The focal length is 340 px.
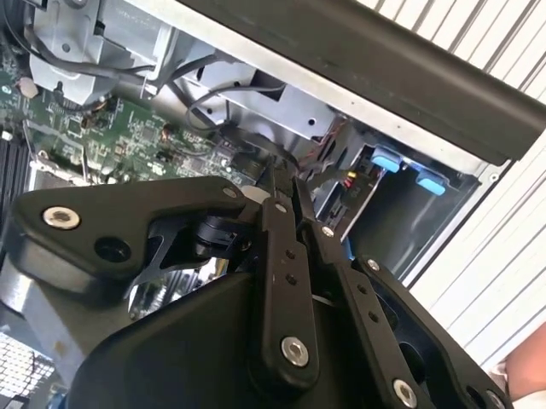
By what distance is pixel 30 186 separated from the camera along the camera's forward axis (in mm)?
384

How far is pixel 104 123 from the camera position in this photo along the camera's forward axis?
345 mm

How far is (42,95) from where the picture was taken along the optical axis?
34.1cm

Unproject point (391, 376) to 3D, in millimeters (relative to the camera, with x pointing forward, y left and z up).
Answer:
(67, -24, -34)

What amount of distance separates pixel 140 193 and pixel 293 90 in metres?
0.178

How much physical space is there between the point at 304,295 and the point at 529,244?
419 millimetres

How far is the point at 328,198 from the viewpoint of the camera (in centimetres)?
22.3

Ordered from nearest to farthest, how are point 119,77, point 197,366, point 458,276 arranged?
1. point 197,366
2. point 119,77
3. point 458,276

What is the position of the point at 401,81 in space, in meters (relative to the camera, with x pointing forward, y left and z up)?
(0.169, -0.065, 0.062)

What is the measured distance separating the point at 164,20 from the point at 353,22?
0.308ft

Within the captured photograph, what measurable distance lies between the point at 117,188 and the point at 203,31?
0.384 feet

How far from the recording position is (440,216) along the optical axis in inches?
8.50

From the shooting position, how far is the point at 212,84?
245 mm

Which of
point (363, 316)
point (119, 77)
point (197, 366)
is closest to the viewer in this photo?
point (197, 366)

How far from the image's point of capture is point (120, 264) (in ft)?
0.219

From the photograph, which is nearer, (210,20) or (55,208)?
(55,208)

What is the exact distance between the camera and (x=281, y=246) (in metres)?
0.095

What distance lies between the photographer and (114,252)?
0.238 feet

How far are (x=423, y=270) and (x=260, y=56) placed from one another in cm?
16.2

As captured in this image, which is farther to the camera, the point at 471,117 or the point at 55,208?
the point at 471,117

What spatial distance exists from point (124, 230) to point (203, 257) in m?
0.036

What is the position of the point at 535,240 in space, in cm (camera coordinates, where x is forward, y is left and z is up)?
(38.2, -30.1, -4.2)

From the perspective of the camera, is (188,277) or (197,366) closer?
(197,366)
